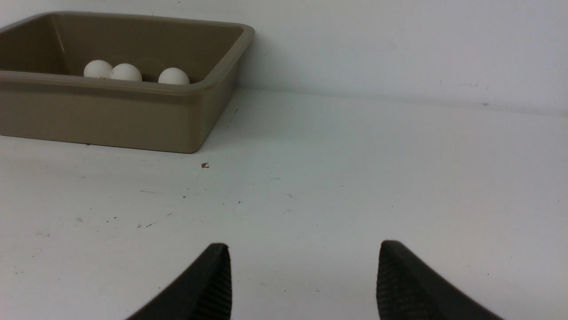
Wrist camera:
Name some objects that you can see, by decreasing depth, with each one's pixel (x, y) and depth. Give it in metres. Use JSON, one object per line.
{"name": "brown plastic bin", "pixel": [192, 65], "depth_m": 0.563}
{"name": "white ball", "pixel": [100, 69], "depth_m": 0.542}
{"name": "white ball", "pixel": [126, 71], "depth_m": 0.535}
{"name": "white ball", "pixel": [171, 75], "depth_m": 0.531}

